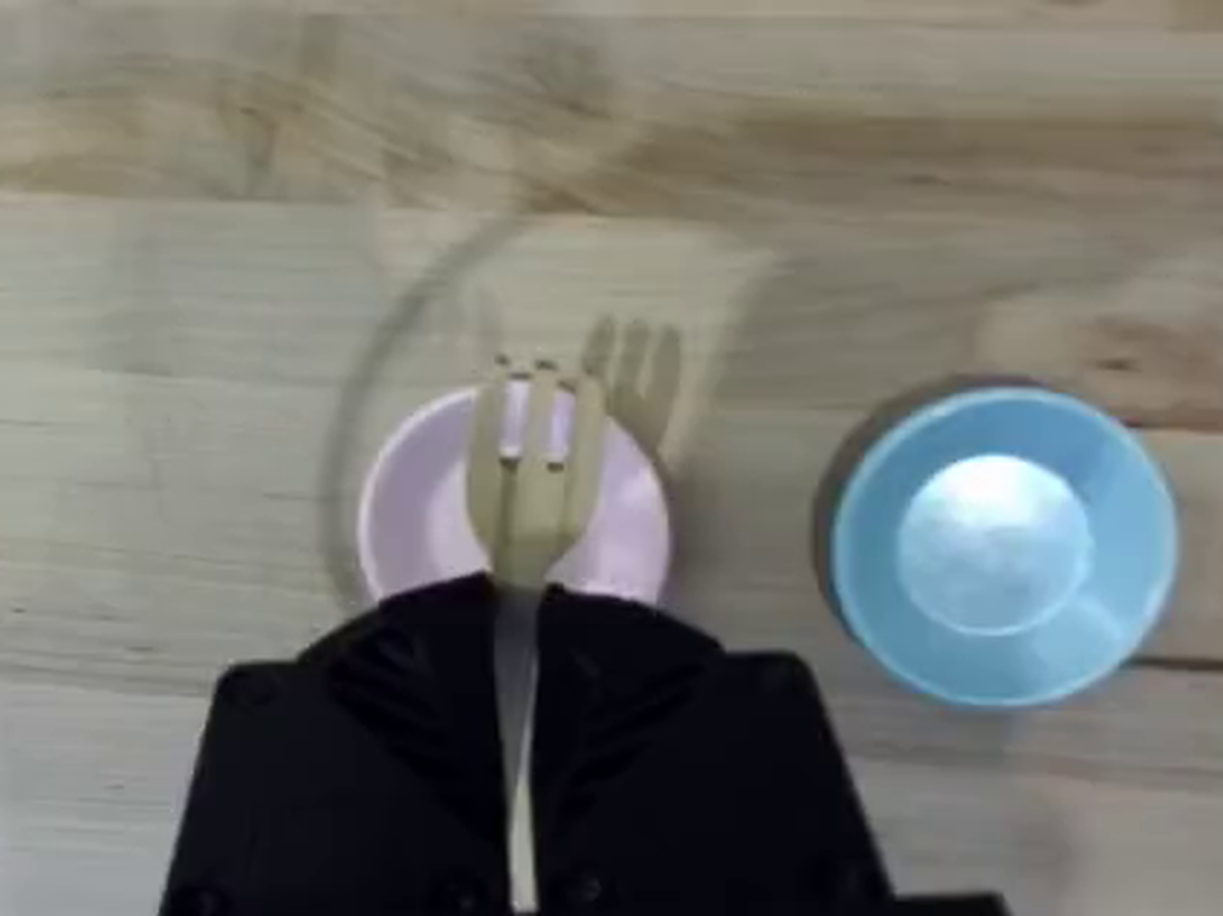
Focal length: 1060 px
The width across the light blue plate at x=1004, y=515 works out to 3.1 inches.
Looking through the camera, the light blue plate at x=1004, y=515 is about 10.2 inches away.
